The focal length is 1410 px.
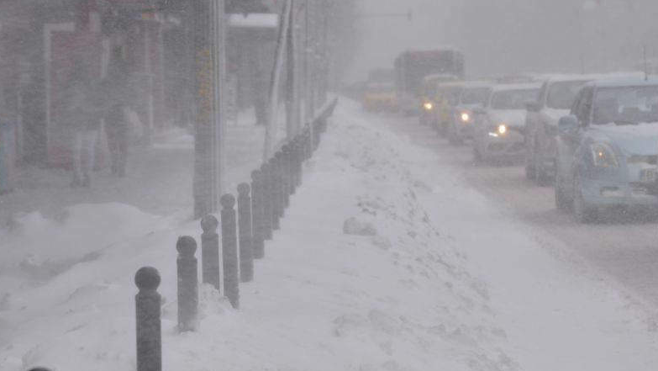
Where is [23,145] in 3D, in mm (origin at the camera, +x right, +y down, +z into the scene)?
(-4557, -589, 21260)

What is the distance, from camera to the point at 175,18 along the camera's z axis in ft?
109

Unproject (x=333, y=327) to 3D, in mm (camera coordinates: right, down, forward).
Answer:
(21, 726, 7199)

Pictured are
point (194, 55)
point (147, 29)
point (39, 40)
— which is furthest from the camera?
point (147, 29)

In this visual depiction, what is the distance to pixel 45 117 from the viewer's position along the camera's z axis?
21.2 meters

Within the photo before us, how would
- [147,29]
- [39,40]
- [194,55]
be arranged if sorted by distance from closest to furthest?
[194,55] < [39,40] < [147,29]

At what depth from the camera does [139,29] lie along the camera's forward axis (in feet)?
92.6

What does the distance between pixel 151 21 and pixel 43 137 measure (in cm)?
885

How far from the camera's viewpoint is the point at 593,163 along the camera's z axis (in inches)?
598

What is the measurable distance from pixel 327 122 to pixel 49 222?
24.5m

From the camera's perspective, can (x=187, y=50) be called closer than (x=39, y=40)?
No

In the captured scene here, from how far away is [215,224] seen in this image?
719 cm

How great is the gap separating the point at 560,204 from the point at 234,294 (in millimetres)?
9956

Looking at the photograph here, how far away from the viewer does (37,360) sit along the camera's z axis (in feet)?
18.6

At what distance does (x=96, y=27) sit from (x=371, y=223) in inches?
483

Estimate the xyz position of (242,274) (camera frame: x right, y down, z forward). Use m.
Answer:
(-0.52, 0.54, 8.52)

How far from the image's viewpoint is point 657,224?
1540 centimetres

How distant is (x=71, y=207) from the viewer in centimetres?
1289

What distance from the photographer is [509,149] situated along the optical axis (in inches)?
1041

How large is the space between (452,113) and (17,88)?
56.1 feet

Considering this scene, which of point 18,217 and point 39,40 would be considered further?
point 39,40

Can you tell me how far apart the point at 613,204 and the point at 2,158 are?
727 cm
